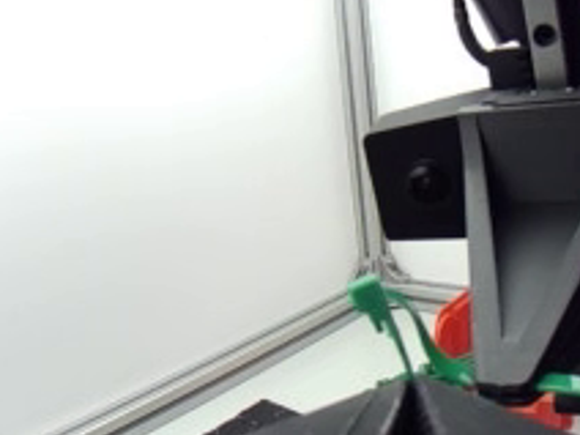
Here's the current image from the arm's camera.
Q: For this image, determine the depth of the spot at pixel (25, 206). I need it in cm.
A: 64.4cm
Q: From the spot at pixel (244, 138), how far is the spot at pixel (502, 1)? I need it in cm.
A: 65.6cm
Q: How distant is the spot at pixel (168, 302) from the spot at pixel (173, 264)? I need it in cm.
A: 5.0cm
